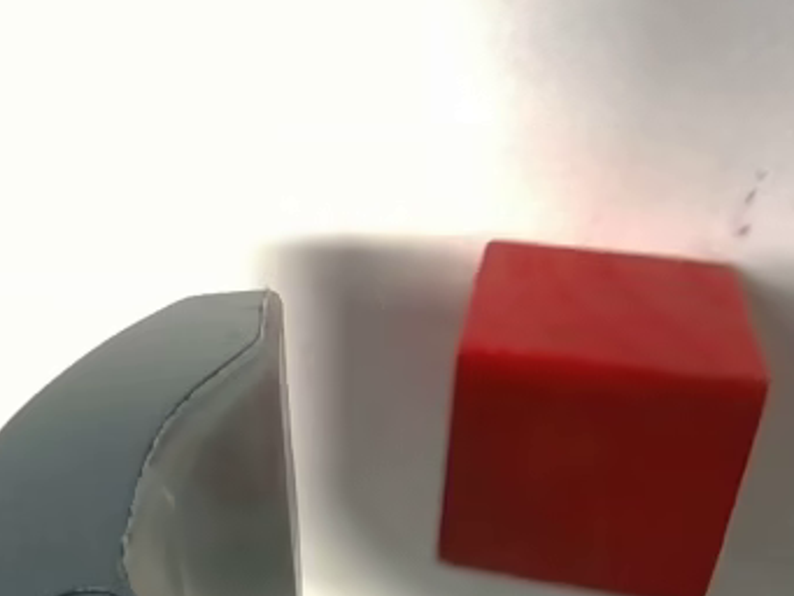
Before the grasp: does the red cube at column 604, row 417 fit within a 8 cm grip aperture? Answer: yes
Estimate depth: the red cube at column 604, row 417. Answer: 12.2 cm
